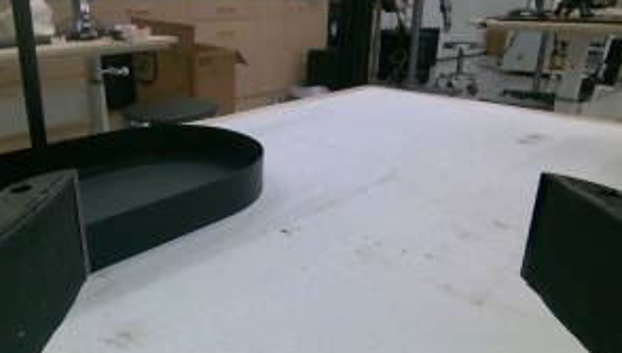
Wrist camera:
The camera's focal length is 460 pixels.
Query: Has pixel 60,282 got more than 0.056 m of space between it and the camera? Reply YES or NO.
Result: YES
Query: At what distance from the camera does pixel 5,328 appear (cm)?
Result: 5.9 cm
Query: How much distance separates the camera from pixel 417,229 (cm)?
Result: 31.6 cm
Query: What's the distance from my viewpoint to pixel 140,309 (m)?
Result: 0.220 m
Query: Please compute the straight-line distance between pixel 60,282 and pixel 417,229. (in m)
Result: 0.267 m
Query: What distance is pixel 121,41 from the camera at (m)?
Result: 1.580 m
